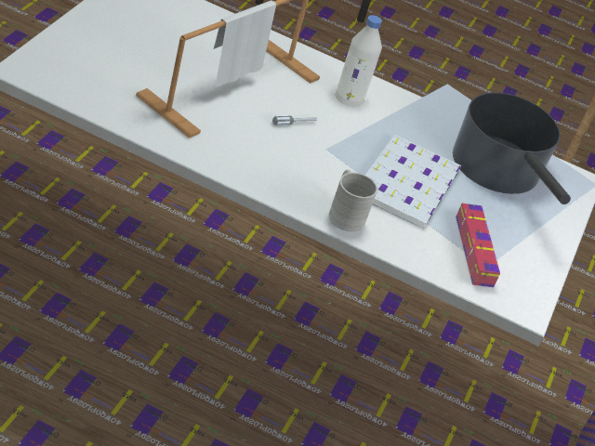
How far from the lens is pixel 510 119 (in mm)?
2537

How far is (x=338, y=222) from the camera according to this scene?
2216 mm

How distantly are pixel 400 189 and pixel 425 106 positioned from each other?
1.120 feet

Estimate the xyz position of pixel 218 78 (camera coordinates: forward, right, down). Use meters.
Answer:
(2.395, -0.161, -0.296)

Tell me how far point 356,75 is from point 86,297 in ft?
3.106

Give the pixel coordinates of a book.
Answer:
(411, 180)

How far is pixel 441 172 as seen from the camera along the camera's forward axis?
2405 millimetres

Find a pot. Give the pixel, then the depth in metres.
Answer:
(512, 131), 2.551 metres

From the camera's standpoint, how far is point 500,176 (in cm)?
239.9

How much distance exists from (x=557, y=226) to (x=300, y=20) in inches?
27.53

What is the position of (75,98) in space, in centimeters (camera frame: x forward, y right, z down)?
(233.0, -44.2, -24.7)

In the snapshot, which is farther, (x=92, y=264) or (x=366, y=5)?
(x=366, y=5)

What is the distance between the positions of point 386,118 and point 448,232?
360 millimetres

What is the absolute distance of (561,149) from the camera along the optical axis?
395.1 centimetres

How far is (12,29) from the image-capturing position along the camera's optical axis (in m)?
3.725

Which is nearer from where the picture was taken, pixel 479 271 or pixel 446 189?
pixel 479 271

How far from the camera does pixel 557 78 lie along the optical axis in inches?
168.92

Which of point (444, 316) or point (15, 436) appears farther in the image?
point (444, 316)

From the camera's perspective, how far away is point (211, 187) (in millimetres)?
2256
